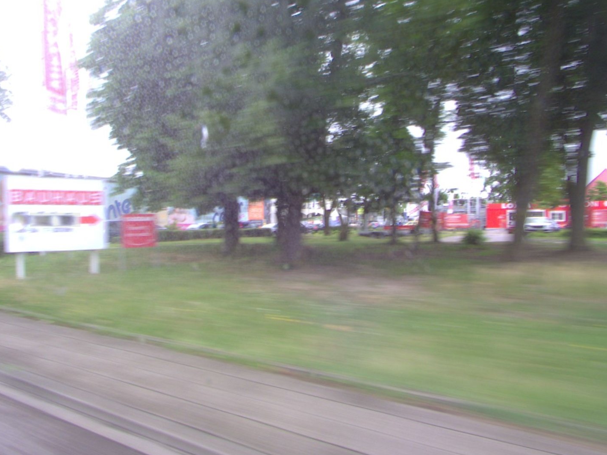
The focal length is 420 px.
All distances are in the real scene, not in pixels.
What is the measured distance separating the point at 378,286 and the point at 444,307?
246 cm

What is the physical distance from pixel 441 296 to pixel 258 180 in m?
5.04

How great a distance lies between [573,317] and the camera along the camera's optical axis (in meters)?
6.24

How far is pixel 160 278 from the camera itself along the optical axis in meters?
10.3

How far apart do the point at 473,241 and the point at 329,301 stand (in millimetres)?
18800

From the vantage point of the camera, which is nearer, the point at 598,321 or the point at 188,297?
the point at 598,321

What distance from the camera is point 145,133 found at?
1396 cm

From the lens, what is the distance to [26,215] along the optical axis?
11.0 m

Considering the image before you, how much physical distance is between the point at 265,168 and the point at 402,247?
15.4 metres

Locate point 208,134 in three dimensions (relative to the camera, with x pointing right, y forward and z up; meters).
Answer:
(-2.10, 9.07, 1.96)

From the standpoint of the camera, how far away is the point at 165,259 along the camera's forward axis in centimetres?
1557

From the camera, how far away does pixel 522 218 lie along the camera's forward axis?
13453mm

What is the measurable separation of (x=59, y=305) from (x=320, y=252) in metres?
13.9

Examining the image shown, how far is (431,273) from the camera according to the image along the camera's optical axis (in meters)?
11.8

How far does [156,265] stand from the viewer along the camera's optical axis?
1315cm

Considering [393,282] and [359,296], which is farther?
[393,282]

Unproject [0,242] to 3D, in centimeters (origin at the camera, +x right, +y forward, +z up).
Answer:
(-1176, 1547, -54)

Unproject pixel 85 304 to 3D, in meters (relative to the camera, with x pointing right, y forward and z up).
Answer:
(-3.72, 6.90, -1.26)

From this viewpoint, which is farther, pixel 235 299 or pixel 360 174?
pixel 360 174

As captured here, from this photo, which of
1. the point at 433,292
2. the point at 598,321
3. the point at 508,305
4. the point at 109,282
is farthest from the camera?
the point at 109,282

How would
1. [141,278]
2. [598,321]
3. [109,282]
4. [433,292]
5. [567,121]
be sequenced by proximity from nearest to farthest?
[598,321] → [433,292] → [109,282] → [141,278] → [567,121]

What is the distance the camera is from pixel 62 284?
9007 millimetres

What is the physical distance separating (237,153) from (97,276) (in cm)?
496
